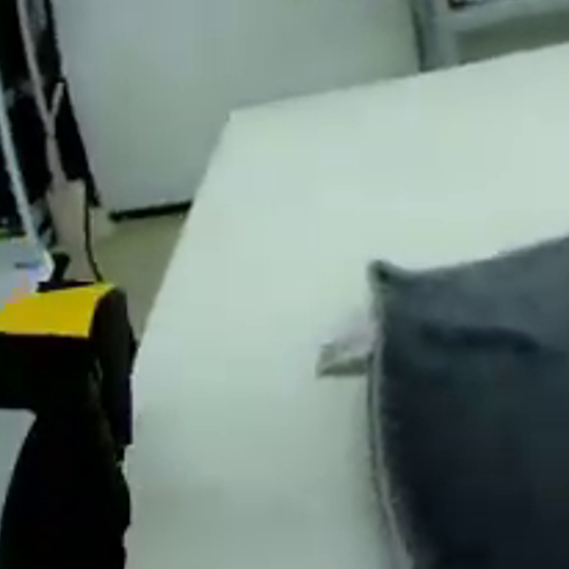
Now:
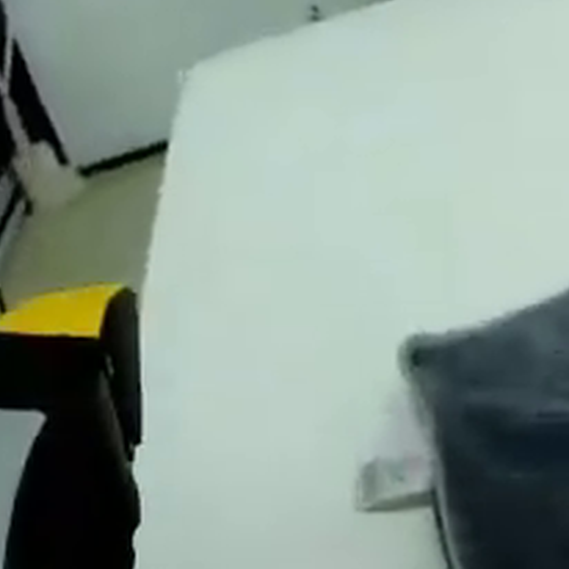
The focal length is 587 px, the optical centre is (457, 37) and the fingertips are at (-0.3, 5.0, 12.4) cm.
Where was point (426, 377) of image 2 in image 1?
[385, 289]
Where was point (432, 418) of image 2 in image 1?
[383, 316]
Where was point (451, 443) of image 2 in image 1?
[393, 333]
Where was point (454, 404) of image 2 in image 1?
[402, 312]
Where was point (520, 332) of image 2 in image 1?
[461, 276]
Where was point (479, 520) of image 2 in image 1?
[401, 380]
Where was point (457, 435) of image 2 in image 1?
[399, 330]
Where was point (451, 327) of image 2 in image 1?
[412, 272]
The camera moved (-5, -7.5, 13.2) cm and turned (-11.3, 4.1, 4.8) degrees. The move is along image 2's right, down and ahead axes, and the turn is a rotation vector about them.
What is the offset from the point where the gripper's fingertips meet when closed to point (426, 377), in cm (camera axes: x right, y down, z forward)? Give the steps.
Same point in image 1: (385, 289)
Lens distortion: too large to triangulate
Depth by eye ≈ 28.0 cm
Right of the camera ≈ -1.7 cm
Down from the camera ≈ 18.5 cm
Offset = (right, down, depth) − fingertips = (-1.7, 18.5, 28.0) − (-0.3, 5.0, 12.4) = (-1.4, 13.5, 15.6) cm
Between the fingers? no
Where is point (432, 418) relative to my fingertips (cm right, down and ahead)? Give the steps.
Same point in image 1: (383, 316)
Lens distortion: too large to triangulate
Depth by eye ≈ 25.1 cm
Right of the camera ≈ -1.3 cm
Down from the camera ≈ 19.2 cm
Offset = (right, down, depth) − fingertips = (-1.3, 19.2, 25.1) − (-0.3, 5.0, 12.4) = (-1.0, 14.2, 12.7) cm
Between the fingers? no
